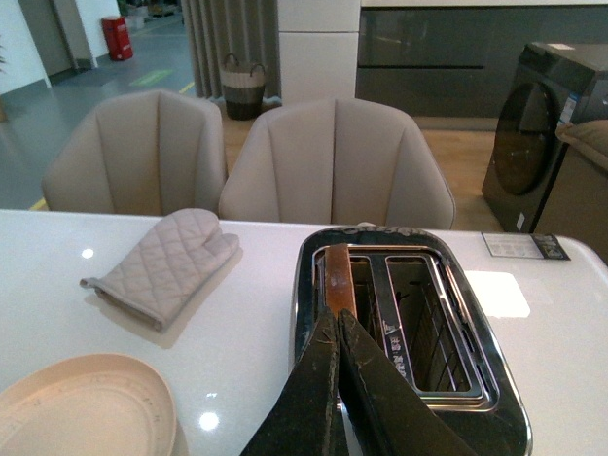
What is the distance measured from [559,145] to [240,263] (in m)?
1.582

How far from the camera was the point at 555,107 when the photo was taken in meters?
1.669

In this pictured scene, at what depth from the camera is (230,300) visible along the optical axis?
1.941 feet

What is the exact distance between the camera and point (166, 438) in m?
0.402

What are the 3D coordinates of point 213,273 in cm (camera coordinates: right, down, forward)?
(-15.0, 7.6, 64.2)

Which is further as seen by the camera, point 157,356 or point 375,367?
point 157,356

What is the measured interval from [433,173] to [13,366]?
0.789m

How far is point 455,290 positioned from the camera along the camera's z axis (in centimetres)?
34.1

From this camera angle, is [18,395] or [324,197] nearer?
[18,395]

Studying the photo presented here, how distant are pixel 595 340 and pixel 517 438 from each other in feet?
1.343

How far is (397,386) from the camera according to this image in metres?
0.071

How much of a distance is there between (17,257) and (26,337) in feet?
0.711

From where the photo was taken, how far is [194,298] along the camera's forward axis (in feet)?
1.943

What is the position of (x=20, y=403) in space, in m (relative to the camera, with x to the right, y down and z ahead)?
(-0.313, 0.195, 0.420)

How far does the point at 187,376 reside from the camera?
477 mm

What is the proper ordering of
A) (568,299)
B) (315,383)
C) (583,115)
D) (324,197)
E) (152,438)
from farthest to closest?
(583,115) > (324,197) > (568,299) > (152,438) > (315,383)

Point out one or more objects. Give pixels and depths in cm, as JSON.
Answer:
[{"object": "bread", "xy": [339, 275], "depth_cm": 30.7}]

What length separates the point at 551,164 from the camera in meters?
1.683
